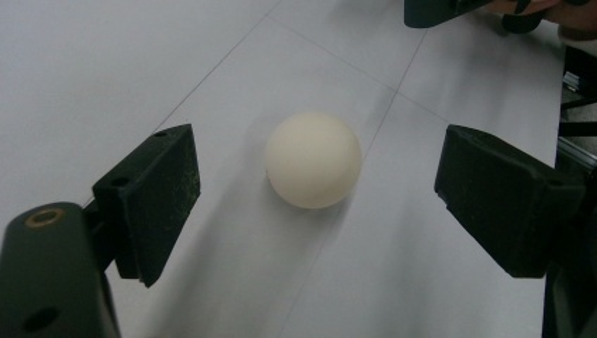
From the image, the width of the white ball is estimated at 0.04m.
